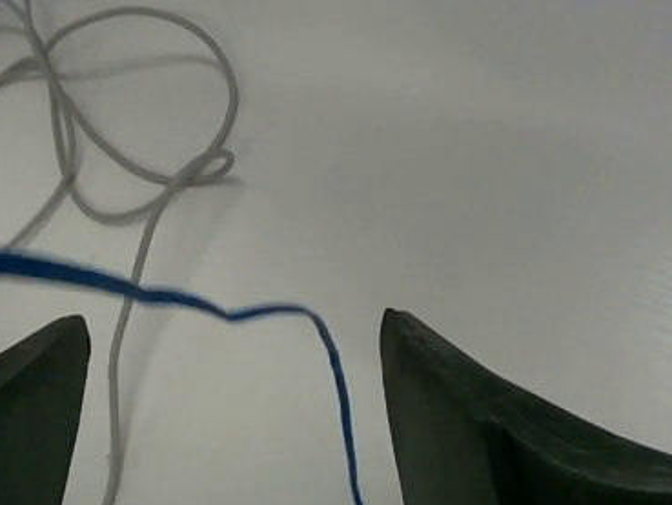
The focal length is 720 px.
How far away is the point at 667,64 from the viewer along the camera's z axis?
0.910ft

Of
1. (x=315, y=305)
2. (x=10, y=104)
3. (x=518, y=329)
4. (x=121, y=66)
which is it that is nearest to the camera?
(x=518, y=329)

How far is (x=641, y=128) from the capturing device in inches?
10.79

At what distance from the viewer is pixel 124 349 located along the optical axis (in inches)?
12.94

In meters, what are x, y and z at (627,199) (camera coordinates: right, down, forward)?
(0.103, -0.019, 0.268)

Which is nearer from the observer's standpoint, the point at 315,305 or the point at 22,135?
the point at 315,305

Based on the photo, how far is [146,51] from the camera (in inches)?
14.97

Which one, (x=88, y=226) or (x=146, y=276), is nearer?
(x=146, y=276)

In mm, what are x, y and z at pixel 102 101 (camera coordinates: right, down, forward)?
(-128, -83, 382)

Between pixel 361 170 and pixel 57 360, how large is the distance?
0.206 meters

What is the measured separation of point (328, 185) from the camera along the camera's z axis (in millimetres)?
315

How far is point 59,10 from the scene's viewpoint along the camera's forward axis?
418 mm

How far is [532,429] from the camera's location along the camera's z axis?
89 mm

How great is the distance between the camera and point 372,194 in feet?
1.004

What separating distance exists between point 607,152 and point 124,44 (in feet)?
0.842

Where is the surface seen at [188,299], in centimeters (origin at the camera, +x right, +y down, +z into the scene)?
(-6.7, 2.2, 32.4)

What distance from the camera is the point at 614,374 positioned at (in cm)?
25.3

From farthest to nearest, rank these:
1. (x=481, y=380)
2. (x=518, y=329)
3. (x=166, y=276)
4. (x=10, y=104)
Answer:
(x=10, y=104)
(x=166, y=276)
(x=518, y=329)
(x=481, y=380)

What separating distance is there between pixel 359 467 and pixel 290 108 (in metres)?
0.162

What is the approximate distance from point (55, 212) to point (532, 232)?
9.50 inches

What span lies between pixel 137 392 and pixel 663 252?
22.0cm

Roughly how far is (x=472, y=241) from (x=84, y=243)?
0.637ft

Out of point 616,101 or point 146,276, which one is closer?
point 616,101
